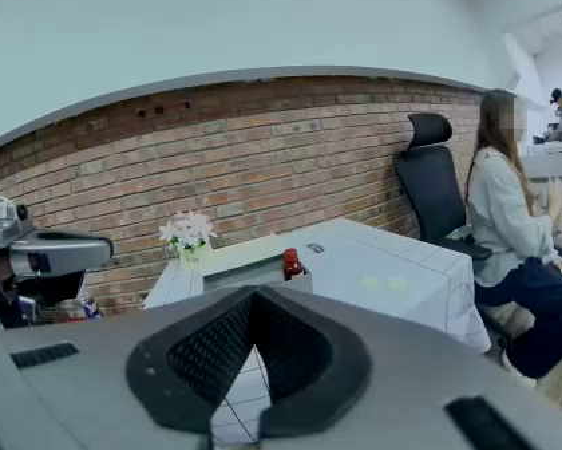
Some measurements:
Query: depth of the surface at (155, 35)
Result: about 45.2 cm
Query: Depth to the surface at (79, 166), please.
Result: about 58.5 cm
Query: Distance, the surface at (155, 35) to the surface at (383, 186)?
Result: about 127.4 cm
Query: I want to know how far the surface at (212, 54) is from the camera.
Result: about 54.5 cm
